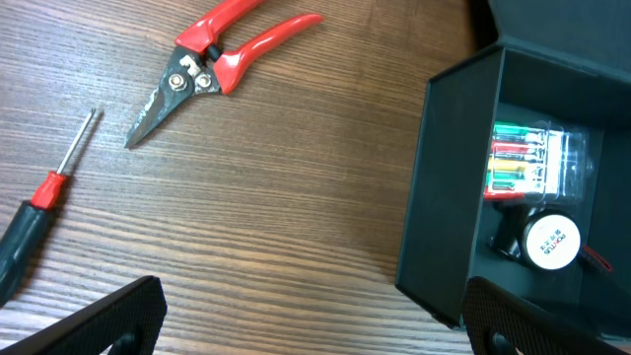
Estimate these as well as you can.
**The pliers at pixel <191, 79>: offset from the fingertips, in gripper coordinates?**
87 mm left, 36 mm up and 163 mm forward

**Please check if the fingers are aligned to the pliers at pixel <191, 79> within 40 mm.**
no

